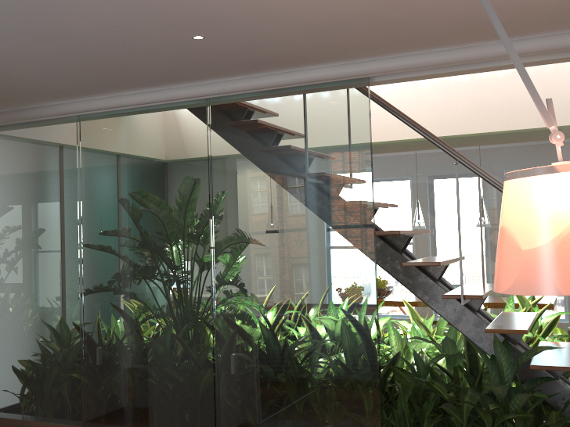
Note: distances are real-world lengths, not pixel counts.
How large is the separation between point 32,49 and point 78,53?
20 centimetres

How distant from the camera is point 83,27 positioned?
2.68 m

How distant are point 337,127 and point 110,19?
4.39 feet

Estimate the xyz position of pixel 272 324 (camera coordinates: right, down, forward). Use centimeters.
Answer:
(-7, 58, 365)

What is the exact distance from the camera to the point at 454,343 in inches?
160

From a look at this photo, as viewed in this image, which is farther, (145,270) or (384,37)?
(145,270)

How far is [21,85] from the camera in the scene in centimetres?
363

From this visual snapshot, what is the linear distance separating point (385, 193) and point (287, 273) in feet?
8.31

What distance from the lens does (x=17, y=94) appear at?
12.6 feet

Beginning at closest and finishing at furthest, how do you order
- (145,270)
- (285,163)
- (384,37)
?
(384,37) < (285,163) < (145,270)

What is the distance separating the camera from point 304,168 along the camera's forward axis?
11.8 feet

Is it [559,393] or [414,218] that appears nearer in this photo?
[559,393]

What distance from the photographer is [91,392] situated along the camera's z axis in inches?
161

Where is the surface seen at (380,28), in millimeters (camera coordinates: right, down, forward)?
(394, -762, 2864)

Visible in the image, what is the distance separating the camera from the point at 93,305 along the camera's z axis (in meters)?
4.11

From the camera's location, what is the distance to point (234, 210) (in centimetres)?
374

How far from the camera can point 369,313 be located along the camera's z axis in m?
3.44

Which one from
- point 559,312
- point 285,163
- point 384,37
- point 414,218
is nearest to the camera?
point 384,37

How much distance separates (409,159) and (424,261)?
236 cm

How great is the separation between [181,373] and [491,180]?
1951 mm

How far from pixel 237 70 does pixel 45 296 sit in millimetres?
1945

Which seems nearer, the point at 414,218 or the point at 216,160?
the point at 216,160

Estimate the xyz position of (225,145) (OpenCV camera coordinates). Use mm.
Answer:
(-327, -374, 3774)
